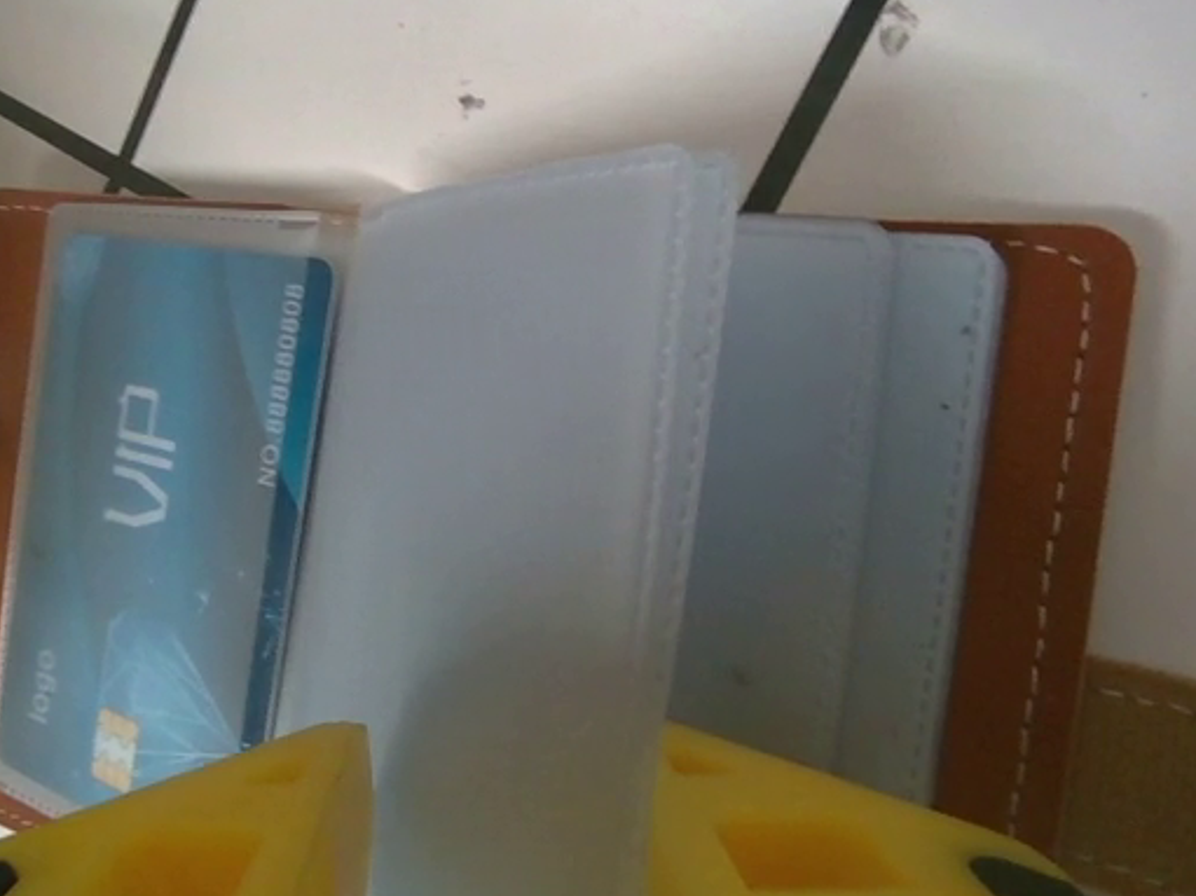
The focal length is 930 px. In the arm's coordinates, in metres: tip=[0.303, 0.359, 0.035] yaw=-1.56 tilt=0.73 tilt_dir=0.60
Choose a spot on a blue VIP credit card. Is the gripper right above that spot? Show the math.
Blue VIP credit card: at (181, 352)
Where the gripper would land: (485, 767)
Error right in the image ≈ -0.048 m
Error up in the image ≈ 0.050 m
Image right, in the arm's axes = (cos(yaw), sin(yaw)) = (cos(-1.56), sin(-1.56)) = (0.011, -1.000)
Image up, in the arm's axes = (-sin(yaw), cos(yaw)) = (1.000, 0.011)
Move = error right × image right + error up × image up = -0.048 × (0.011, -1.000) + 0.050 × (1.000, 0.011) = (0.049, 0.049) m
Goal = tip + move = (0.303, 0.359) + (0.049, 0.049) = (0.352, 0.408) m
Distance to move = √(0.049² + 0.049²) = 0.069 m
Lined up (within 0.02 m)? 0.069 ≥ 0.02, so no
